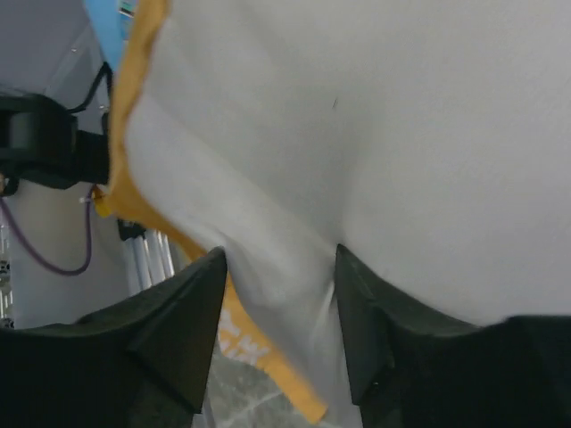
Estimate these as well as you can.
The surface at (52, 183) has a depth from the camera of thirty-nine centimetres.
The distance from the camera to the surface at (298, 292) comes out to fourteen centimetres.
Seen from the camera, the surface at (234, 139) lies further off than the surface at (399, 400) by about nine centimetres.
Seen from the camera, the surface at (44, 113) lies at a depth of thirty-five centimetres.
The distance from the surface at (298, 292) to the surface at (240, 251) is three centimetres.
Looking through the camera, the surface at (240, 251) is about fifteen centimetres away.
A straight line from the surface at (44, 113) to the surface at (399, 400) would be forty-two centimetres long.
